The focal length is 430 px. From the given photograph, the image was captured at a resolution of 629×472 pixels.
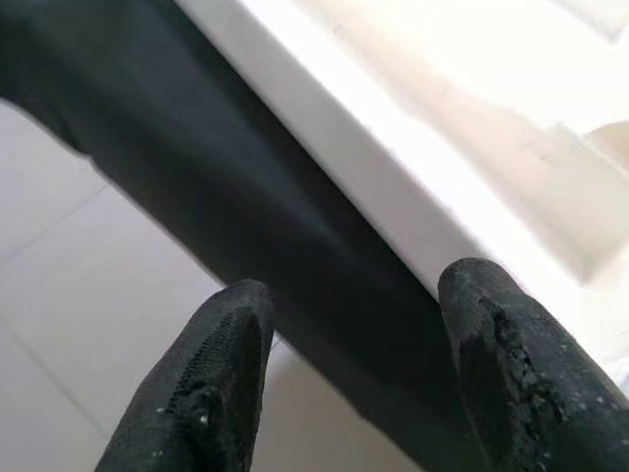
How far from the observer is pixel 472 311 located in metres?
0.08

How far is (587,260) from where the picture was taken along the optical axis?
0.20 m

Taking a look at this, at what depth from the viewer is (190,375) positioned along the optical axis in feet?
0.21

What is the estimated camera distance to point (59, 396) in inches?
32.10

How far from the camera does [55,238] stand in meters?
0.96

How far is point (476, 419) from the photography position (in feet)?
0.24

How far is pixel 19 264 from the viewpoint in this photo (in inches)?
36.43

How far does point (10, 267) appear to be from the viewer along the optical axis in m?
0.92

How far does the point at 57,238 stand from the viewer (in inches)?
37.67
